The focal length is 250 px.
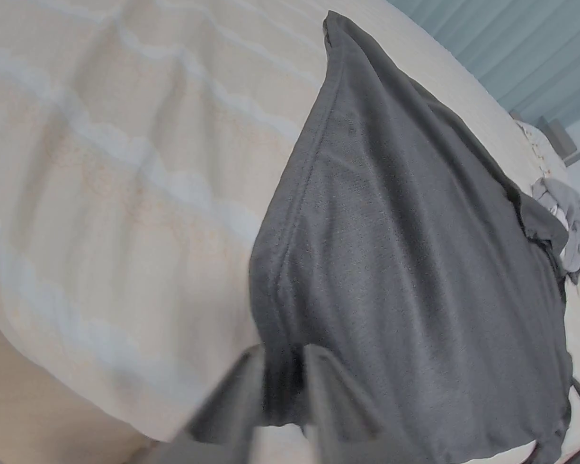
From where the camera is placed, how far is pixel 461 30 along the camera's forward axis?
94.3cm

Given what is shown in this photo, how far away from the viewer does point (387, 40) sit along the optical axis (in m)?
0.363

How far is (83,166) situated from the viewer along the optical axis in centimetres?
8.8

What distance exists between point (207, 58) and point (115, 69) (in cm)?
6.5

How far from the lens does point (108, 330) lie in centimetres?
7.7

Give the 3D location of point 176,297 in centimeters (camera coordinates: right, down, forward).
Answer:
(-4.6, 2.7, 9.2)

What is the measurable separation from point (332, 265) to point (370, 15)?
607mm

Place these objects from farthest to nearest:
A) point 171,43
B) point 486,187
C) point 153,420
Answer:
point 486,187
point 171,43
point 153,420

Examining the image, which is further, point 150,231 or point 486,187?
point 486,187

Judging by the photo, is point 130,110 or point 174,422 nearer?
point 174,422

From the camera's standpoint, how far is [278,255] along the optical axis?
0.383ft

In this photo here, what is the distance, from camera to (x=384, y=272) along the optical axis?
0.486 ft

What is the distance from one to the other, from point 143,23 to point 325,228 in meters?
0.200

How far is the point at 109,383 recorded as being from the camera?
7.3 centimetres

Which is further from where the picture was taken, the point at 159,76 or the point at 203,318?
the point at 159,76

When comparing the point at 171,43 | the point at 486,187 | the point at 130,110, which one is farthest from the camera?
the point at 486,187

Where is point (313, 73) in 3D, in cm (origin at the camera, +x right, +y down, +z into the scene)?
(2.2, -14.3, 19.8)

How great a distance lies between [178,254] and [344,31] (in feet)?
1.054

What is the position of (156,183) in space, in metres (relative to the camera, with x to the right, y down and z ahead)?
(-0.061, -0.022, 0.103)

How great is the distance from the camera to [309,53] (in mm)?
212

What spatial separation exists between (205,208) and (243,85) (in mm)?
102

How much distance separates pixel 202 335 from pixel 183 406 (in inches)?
1.23

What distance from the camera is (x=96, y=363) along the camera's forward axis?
7.2cm
